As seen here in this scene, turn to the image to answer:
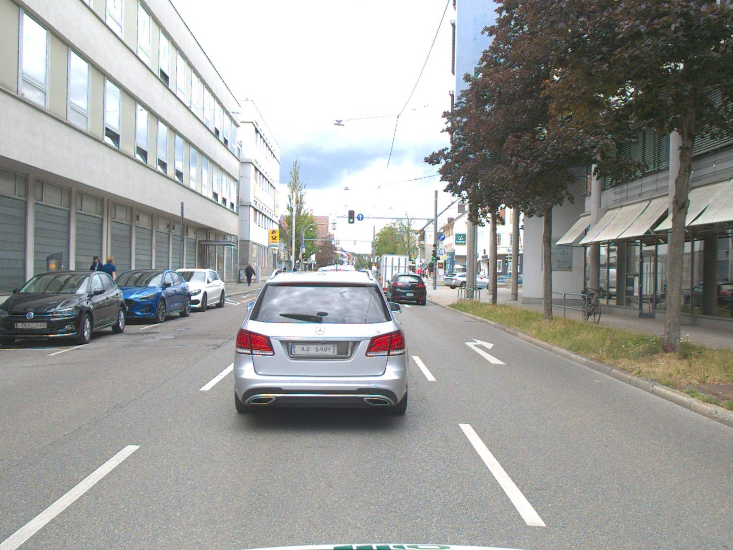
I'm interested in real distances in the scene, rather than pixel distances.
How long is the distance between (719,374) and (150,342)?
34.9ft

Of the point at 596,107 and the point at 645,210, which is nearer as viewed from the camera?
the point at 596,107

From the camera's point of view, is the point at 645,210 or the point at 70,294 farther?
the point at 645,210

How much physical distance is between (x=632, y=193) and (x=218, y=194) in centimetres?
2886

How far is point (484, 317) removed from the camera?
24.3m

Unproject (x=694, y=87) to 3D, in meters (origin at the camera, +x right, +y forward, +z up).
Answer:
(5.90, 13.39, 3.21)

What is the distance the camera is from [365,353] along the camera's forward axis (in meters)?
6.96

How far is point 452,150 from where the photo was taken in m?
31.4

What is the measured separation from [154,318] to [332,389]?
14605mm

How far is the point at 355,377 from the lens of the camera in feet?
22.7

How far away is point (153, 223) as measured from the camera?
35.9 metres

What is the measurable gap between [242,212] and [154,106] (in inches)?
1239

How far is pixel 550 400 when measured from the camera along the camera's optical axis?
9221 mm

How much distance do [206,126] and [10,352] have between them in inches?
1227

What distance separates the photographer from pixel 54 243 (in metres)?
23.9

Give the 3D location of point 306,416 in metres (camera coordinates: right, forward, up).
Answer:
(-0.58, 7.23, -1.32)

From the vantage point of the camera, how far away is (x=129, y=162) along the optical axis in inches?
1128

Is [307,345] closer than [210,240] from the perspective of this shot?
Yes

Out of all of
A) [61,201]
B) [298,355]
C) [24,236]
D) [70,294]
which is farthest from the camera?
[61,201]

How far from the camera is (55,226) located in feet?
78.7

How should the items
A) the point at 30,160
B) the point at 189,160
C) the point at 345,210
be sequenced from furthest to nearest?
the point at 345,210 → the point at 189,160 → the point at 30,160

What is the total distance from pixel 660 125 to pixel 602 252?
1732 cm

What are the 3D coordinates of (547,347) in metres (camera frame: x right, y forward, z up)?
(3.91, 16.09, -1.50)
